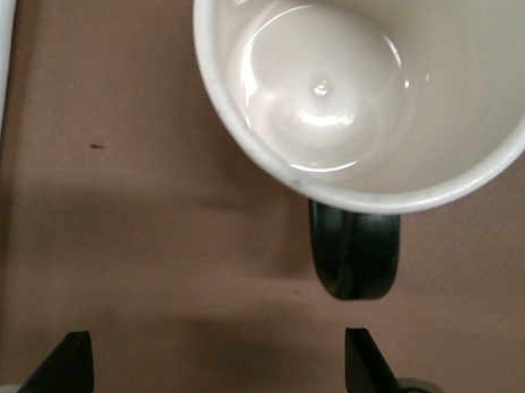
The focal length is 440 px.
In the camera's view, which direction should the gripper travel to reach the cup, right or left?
right
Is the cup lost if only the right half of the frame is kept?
no
